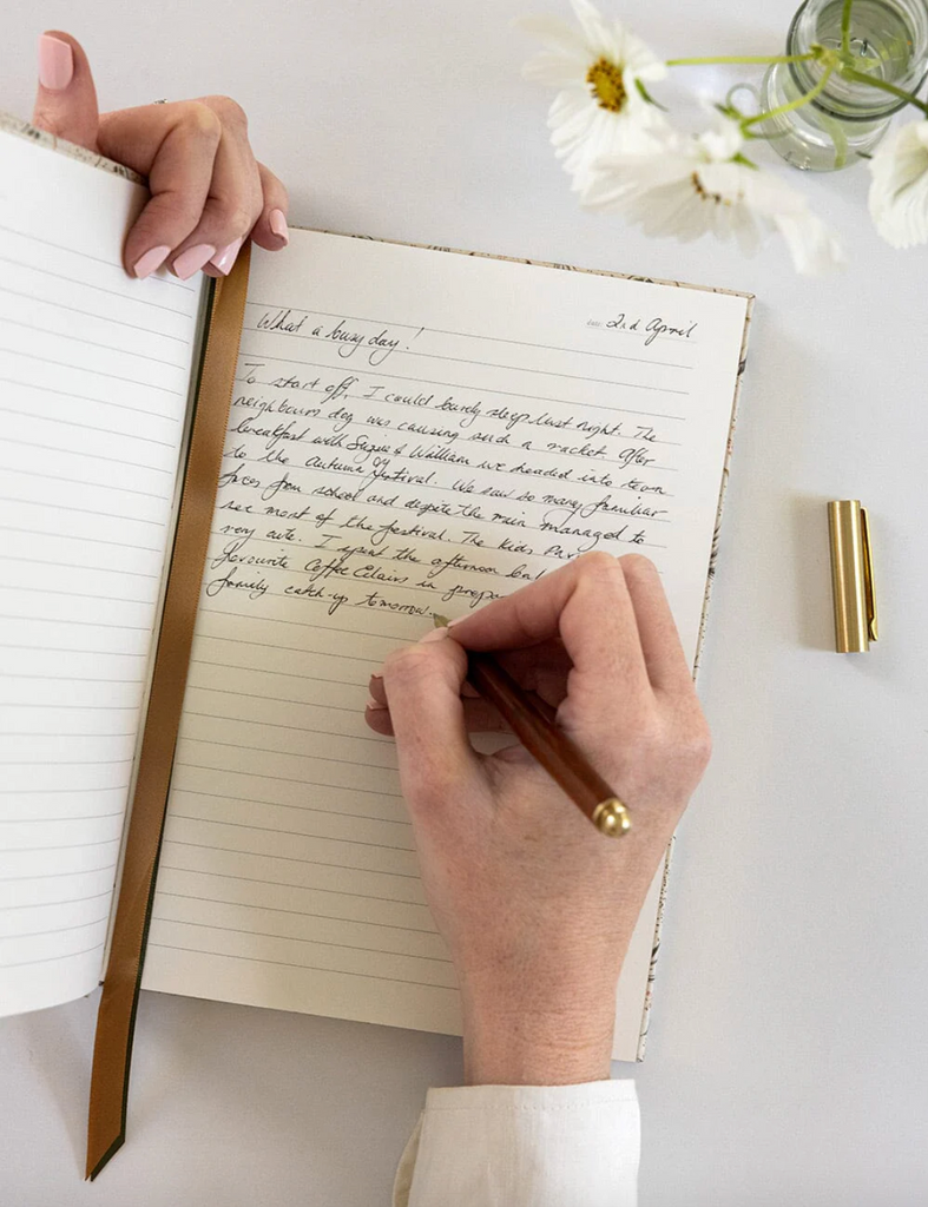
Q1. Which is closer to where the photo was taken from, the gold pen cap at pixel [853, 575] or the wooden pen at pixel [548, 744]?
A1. The wooden pen.

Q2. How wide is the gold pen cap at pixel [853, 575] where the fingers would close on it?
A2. 1.2 cm.

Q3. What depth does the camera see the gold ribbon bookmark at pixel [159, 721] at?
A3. 39.1 cm.

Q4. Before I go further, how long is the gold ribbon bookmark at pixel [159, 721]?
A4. 26.7 cm.

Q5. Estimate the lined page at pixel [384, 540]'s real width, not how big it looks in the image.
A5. 14.2 cm.

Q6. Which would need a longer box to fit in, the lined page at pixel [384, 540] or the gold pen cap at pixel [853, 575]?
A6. The lined page.

